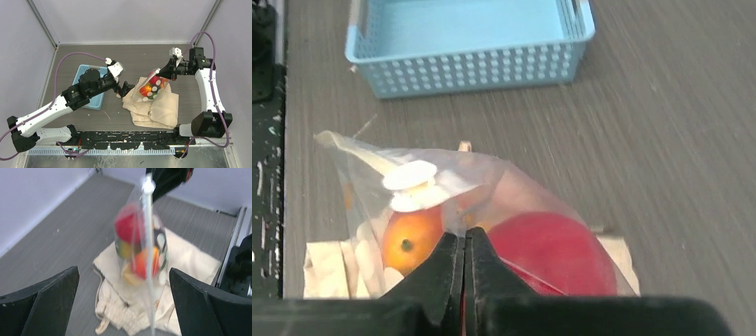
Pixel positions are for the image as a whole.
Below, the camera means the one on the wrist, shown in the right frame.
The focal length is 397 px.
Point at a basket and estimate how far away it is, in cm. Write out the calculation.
Position in the image: (466, 69)
Opposite edges: (348, 27), (589, 4)
Size in pixels = √((589 - 348)² + (27 - 4)²) = 242 px
Physical size ≈ 29.7 cm
Depth = focal length · physical size / size in pixels = 397 · 29.7 / 242 = 48.7 cm
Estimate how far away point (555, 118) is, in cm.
50.2
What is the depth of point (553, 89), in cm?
52.3
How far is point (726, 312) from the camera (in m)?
0.38
